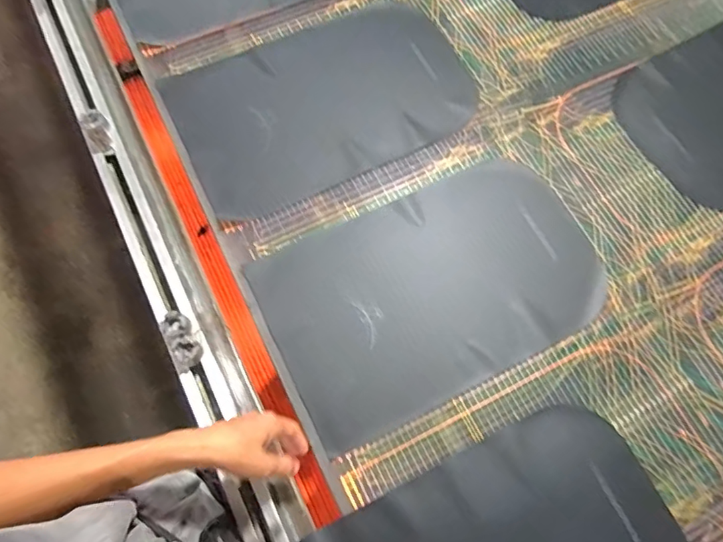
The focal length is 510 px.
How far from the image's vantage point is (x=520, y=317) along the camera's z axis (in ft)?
2.484

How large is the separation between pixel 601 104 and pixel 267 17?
631 millimetres

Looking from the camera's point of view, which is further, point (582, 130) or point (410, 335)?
point (582, 130)

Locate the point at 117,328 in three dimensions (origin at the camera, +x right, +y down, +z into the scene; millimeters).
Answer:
(-703, 170, 1516)

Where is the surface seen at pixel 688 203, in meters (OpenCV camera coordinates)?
(0.548, -0.112, 0.838)

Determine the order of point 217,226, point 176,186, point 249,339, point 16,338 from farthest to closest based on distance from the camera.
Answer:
1. point 16,338
2. point 176,186
3. point 249,339
4. point 217,226

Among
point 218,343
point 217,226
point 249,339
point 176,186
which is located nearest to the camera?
point 218,343

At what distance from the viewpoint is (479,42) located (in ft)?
3.184

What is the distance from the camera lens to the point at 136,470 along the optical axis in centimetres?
45.7

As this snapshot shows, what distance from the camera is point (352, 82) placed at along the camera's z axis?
93.2 cm

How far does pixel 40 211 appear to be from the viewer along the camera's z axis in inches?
61.83

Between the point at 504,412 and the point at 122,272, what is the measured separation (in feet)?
4.155

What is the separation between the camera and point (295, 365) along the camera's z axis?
0.738 metres

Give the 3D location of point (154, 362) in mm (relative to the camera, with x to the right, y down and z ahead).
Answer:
(-593, 266, 1498)

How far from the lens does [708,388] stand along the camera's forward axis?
2.316 ft

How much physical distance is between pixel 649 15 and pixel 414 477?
0.975 metres

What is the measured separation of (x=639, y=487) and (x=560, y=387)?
0.161 meters

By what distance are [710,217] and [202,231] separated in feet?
3.056

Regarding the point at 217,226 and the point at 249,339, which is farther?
the point at 249,339

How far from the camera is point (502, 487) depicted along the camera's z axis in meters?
0.682

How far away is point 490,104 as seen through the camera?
3.006 feet

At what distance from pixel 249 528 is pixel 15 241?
1.297 meters

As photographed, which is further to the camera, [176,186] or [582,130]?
[176,186]
